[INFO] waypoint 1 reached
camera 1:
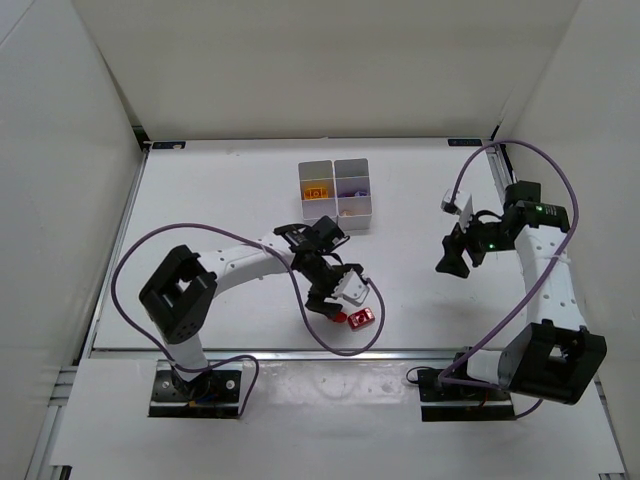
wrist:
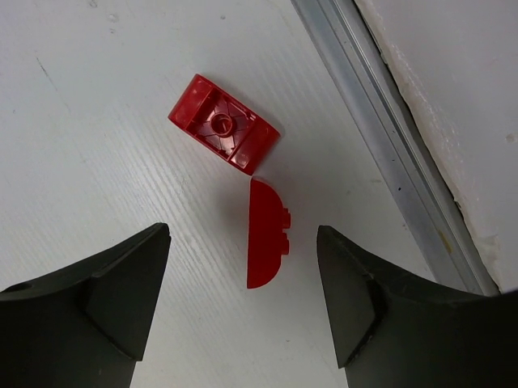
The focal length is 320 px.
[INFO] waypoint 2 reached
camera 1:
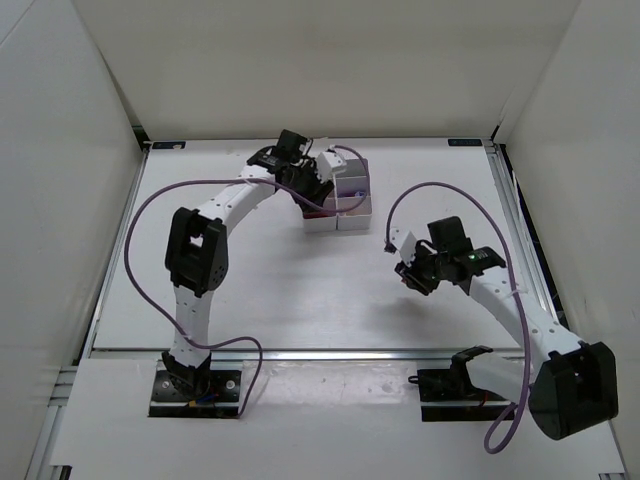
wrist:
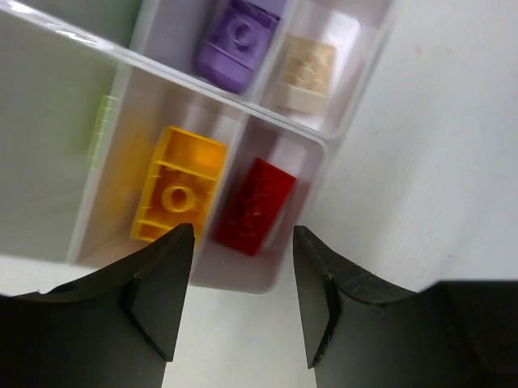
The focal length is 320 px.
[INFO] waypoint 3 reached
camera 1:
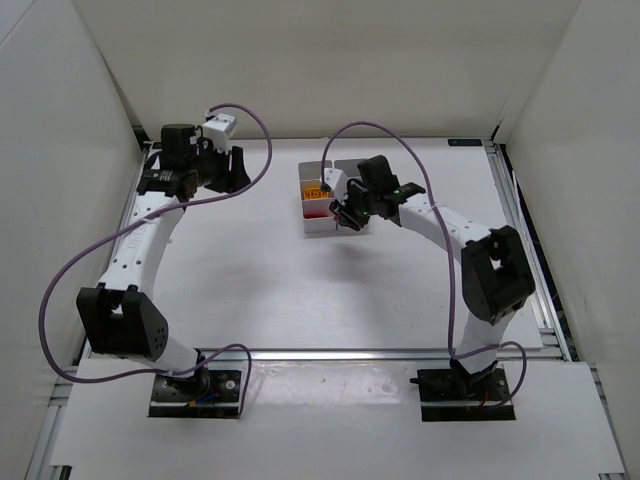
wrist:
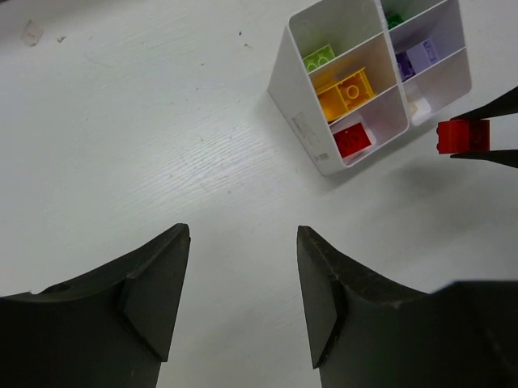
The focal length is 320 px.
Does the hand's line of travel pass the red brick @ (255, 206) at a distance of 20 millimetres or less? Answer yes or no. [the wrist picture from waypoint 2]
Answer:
No
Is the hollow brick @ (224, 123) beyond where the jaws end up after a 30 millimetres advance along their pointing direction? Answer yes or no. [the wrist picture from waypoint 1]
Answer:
Yes
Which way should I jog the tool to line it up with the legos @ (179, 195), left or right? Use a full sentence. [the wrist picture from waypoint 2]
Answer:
To grasp the legos @ (179, 195), the jaws have to slide left.
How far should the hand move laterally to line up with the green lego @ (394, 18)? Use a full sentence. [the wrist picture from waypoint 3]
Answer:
The left/right displacement of the green lego @ (394, 18) relative to the tool tip is 182 millimetres to the right.
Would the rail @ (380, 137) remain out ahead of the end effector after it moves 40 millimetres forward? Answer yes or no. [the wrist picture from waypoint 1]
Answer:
Yes
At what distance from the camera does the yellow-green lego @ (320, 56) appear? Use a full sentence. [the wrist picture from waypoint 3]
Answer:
The distance between the lens and the yellow-green lego @ (320, 56) is 375 millimetres.
